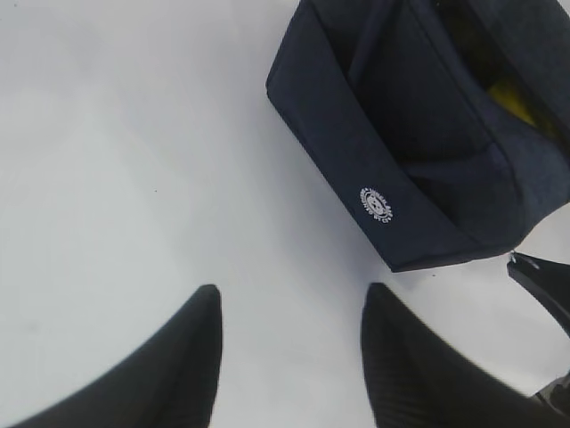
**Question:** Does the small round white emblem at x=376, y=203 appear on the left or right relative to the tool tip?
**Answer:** right

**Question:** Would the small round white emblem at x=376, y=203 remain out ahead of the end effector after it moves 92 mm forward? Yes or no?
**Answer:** yes

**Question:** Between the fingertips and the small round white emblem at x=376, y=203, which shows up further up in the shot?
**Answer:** the small round white emblem at x=376, y=203

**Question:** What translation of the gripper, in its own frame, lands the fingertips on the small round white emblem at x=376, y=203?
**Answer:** right: 67 mm / down: 52 mm / forward: 215 mm

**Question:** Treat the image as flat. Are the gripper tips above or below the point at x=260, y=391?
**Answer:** above

